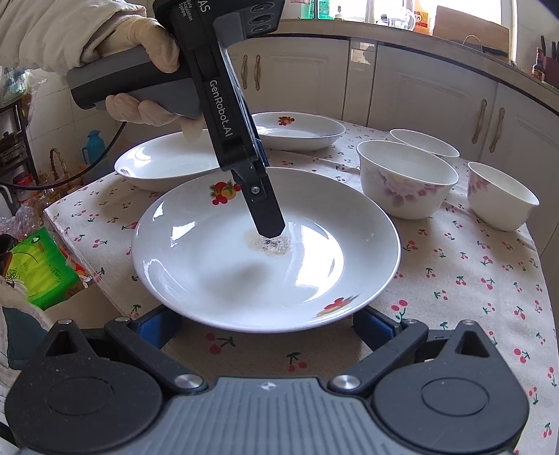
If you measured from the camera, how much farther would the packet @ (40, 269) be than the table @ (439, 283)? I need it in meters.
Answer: Approximately 0.255 meters
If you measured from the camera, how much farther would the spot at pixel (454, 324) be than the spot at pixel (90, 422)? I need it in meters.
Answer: Approximately 0.114 meters
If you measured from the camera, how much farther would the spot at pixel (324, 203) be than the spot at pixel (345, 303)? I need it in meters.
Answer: Approximately 0.073 meters
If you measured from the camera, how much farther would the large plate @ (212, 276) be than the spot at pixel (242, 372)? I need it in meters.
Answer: Approximately 0.035 meters
